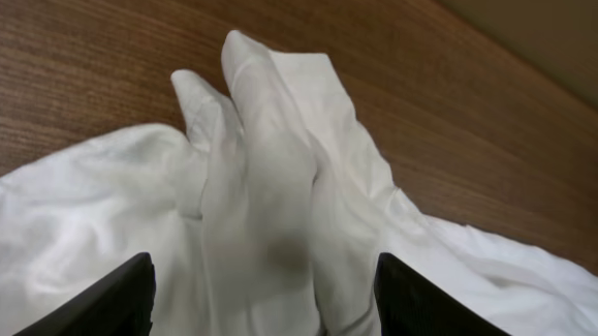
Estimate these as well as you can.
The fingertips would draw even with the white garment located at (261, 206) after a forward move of 0.021 m.
